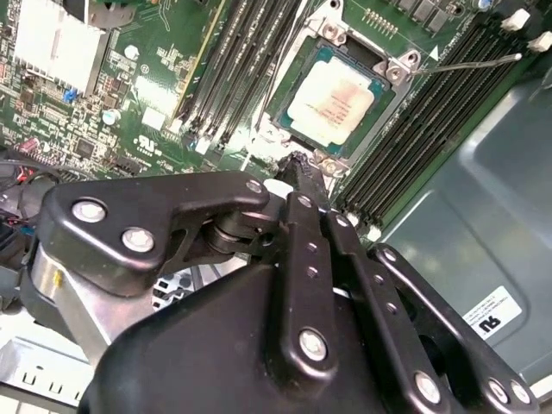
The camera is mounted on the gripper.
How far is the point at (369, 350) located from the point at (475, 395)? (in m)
0.030m
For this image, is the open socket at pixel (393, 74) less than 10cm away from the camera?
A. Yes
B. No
B.
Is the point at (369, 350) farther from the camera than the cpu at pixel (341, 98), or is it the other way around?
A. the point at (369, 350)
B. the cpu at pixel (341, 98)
B.
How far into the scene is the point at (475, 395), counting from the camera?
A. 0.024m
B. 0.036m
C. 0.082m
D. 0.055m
C.
